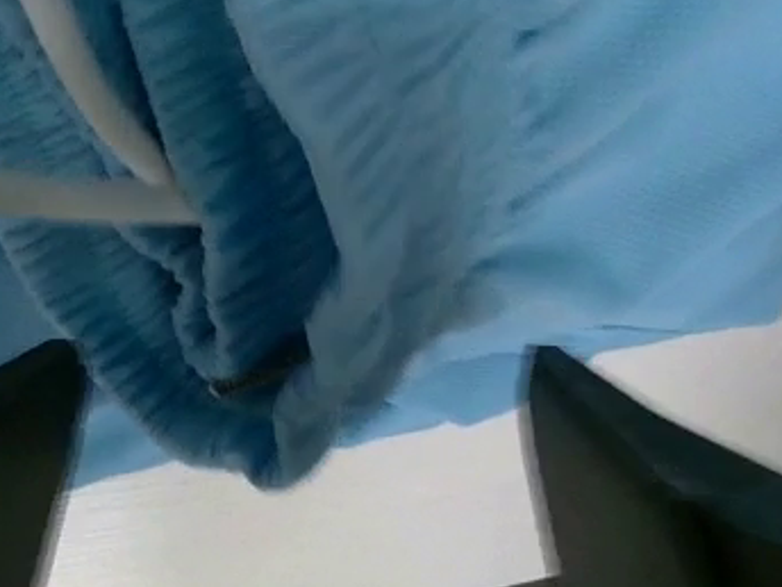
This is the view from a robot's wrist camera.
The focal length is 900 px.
Are you pointing at the white drawstring at column 153, row 199 closely enough that the miss is under 5 cm? (yes/no)
=> yes
What distance along the pointing axis separates the jaws from the white drawstring at column 153, row 199? Tell me briefly.
=> Around 1.4 cm forward.
